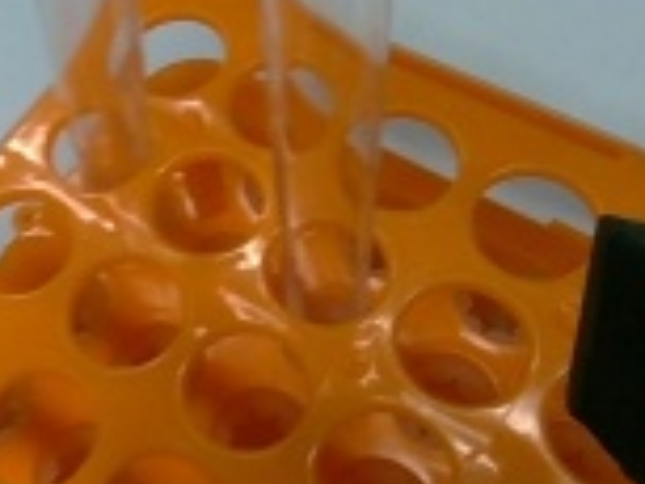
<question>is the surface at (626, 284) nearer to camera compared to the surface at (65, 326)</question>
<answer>yes</answer>
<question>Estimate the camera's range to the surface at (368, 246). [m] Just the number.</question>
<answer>0.144</answer>
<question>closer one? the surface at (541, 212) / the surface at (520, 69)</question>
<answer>surface at (541, 212)</answer>
